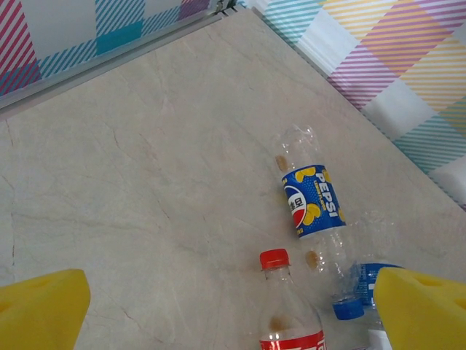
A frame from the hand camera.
> Work out how the tool tip must move in its own frame to touch the red-capped bottle.
5.8 centimeters to the right; 17.5 centimeters down; 11.4 centimeters forward
